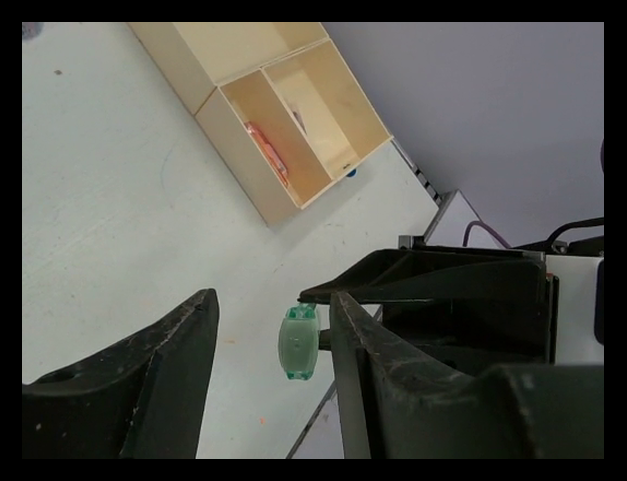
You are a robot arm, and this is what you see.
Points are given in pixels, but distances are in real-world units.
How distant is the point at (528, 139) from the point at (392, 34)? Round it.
Approximately 0.27 m
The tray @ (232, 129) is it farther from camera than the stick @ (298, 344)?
Yes
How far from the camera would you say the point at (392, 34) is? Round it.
Approximately 0.69 m
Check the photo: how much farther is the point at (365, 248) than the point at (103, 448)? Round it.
Approximately 0.59 m
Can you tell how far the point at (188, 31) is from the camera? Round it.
Approximately 0.55 m
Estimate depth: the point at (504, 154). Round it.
Approximately 0.73 m
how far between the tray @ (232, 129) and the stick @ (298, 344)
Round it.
Approximately 0.39 m
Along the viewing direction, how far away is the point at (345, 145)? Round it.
Approximately 0.68 m
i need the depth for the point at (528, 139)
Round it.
Approximately 0.70 m
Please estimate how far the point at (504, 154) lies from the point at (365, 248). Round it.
Approximately 0.30 m
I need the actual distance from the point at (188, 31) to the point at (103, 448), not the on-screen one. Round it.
Approximately 0.59 m
